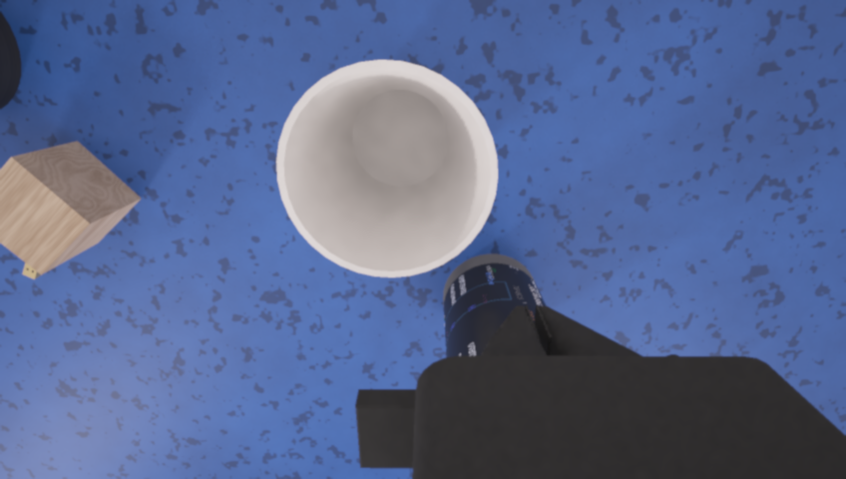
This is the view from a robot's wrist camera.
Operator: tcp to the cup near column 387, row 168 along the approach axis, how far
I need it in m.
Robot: Around 0.155 metres to go.
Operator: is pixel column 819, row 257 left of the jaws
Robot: No
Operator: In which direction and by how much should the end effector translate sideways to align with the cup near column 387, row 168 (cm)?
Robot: 5.8 centimetres left, roughly.
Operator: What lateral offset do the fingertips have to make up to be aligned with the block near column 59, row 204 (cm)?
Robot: 23.2 centimetres left or so.
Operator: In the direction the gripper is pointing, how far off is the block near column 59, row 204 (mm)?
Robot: 110 millimetres forward.
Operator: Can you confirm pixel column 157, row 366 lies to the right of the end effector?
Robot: No
